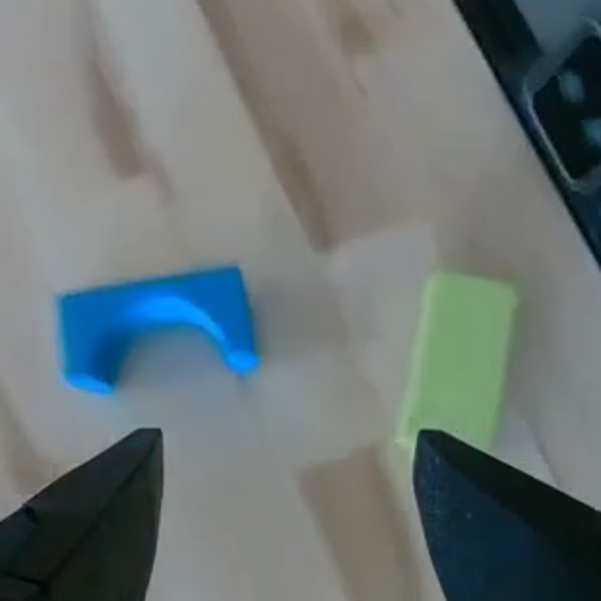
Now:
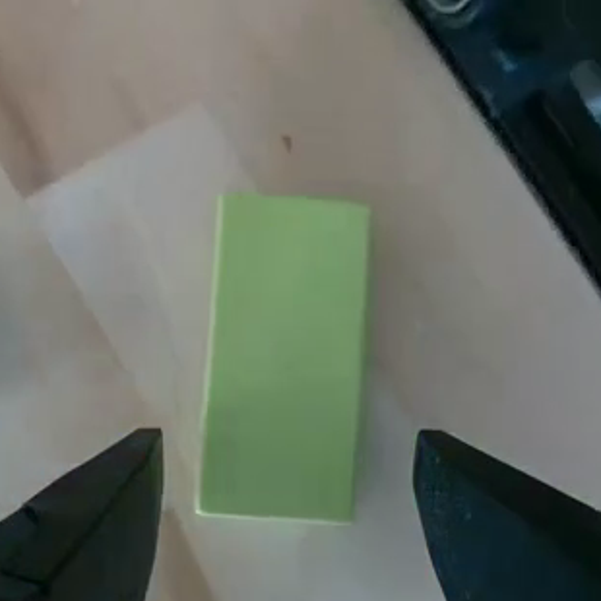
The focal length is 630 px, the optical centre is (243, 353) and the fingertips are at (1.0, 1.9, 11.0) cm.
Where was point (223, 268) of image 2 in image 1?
[433, 310]
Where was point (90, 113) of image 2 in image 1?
[359, 212]
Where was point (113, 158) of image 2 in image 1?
[369, 239]
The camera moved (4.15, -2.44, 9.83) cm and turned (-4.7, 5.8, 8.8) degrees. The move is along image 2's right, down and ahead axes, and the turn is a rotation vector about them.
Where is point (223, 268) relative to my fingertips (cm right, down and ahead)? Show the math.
Same point in image 1: (433, 310)
Lens distortion: small
Corrected for the turn = (433, 310) rotated by (4.7, -5.8, -8.8) degrees = (355, 236)
Disparity in x = 355 - 223 = 132 px
Pixels from centre = 355 - 243 = 112 px
Depth = (focal length · move right - pixels from centre · move ahead) / disparity = (630 · 4.15 - 112 · 9.83) / 132 = (2614.5 - 1100.96) / 132 = 1513.54 / 132 = 11.5 cm
Right of the camera = (x - centre x) · depth / focal length = (223 - 243) · 11.5 / 630 = -0.4 cm
Down from the camera = (y - centre y) · depth / focal length = (268 - 353) · 11.5 / 630 = -1.6 cm
From the fingertips = (right, down, depth) - fingertips = (-0.4, -1.6, 11.5) - (1.0, 1.9, 11.0) = (-1.4, -3.5, 0.5) cm
Would closing now pinch that exact spot? no
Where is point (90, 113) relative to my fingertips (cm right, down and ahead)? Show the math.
Same point in image 1: (359, 212)
Lens distortion: small
Corrected for the turn = (359, 212) rotated by (4.7, -5.8, -8.8) degrees = (269, 147)
Disparity in x = 269 - 90 = 179 px
Pixels from centre = 269 - 243 = 26 px
Depth = (focal length · move right - pixels from centre · move ahead) / disparity = (630 · 4.15 - 26 · 9.83) / 179 = (2614.5 - 255.58) / 179 = 2358.92 / 179 = 13.2 cm
Right of the camera = (x - centre x) · depth / focal length = (90 - 243) · 13.2 / 630 = -3.2 cm
Down from the camera = (y - centre y) · depth / focal length = (113 - 353) · 13.2 / 630 = -5.0 cm
From the fingertips = (right, down, depth) - fingertips = (-3.2, -5.0, 13.2) - (1.0, 1.9, 11.0) = (-4.2, -6.9, 2.2) cm
Would closing now pinch that exact spot? no
